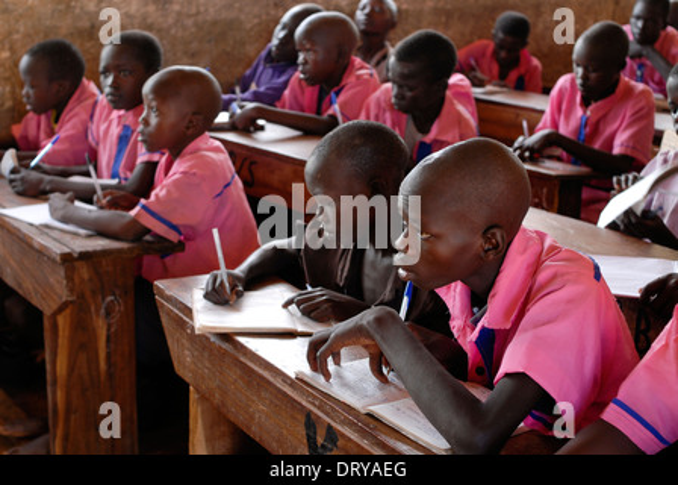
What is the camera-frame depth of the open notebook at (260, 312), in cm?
177.9
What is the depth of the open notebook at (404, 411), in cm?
138.8
